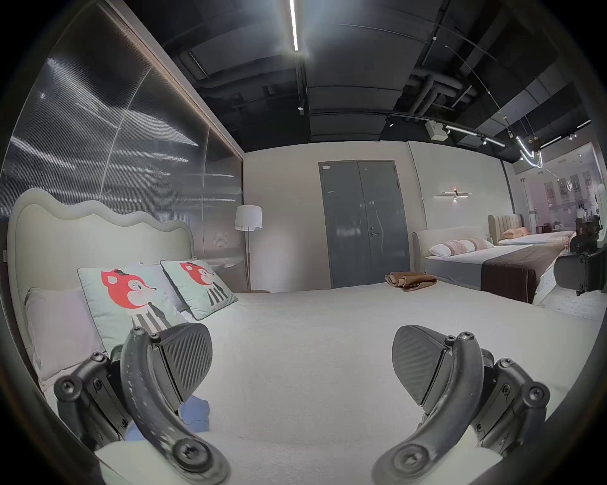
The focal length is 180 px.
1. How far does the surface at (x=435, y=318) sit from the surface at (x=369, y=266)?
Estimated: 2444 mm.
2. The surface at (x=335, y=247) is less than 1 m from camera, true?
No.
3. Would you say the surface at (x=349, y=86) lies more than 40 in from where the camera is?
Yes.
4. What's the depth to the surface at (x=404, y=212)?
It's roughly 2876 mm from the lens.
